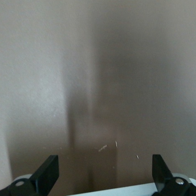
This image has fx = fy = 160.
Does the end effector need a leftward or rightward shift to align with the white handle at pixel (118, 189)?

right

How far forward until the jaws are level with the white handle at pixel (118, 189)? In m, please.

0.019 meters

